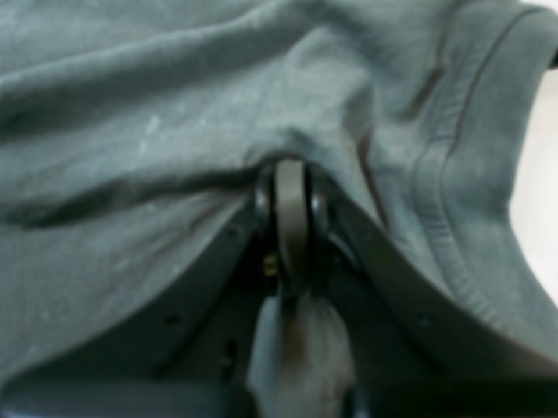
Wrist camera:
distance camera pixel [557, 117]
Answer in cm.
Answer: approx. 11.5 cm
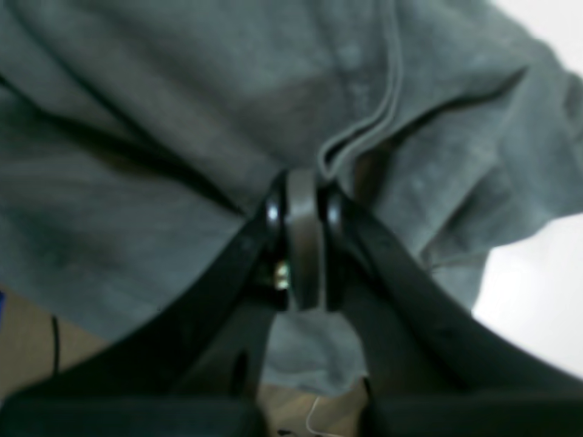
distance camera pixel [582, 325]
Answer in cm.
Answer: approx. 16.9 cm
